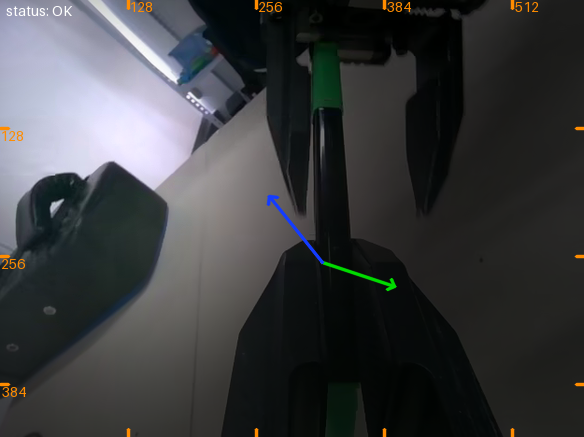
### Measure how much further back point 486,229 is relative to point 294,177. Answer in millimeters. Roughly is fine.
61mm

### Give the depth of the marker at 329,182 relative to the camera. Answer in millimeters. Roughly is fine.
103mm

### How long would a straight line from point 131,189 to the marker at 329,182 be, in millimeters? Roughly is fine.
503mm

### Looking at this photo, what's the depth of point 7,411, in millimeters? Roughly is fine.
539mm

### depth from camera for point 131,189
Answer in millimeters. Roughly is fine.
541mm

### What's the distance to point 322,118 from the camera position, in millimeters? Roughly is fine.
114mm

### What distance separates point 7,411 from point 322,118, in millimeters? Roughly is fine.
682mm

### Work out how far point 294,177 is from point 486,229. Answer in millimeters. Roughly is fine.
122mm

